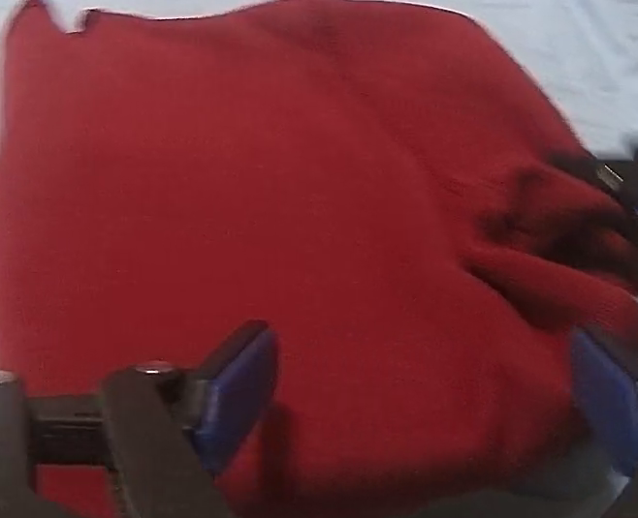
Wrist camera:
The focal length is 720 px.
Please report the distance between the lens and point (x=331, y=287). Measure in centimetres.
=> 21.0 centimetres.
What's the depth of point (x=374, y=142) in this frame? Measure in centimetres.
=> 27.2 centimetres.
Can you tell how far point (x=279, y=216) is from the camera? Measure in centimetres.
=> 23.4 centimetres.
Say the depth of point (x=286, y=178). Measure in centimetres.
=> 24.8 centimetres.
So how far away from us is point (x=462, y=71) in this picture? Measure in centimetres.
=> 30.5 centimetres.
